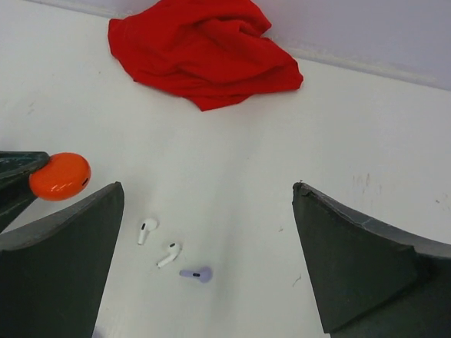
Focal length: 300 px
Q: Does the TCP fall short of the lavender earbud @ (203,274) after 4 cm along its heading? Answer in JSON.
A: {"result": false}
